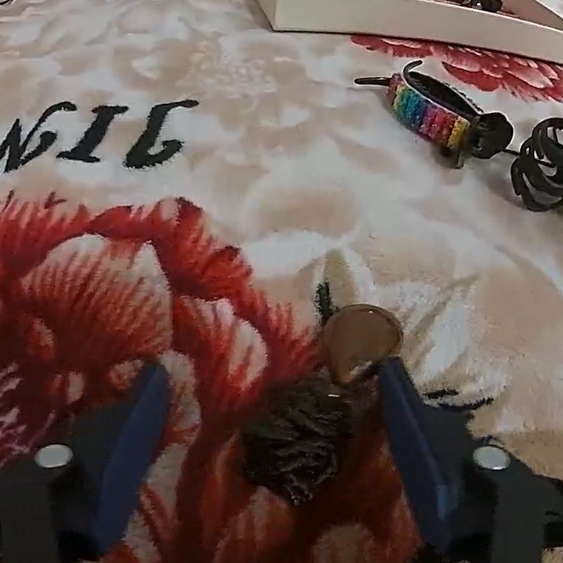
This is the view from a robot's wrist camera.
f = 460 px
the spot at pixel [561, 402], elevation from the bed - 0 cm
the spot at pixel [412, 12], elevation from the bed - 4 cm
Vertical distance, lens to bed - 11 cm
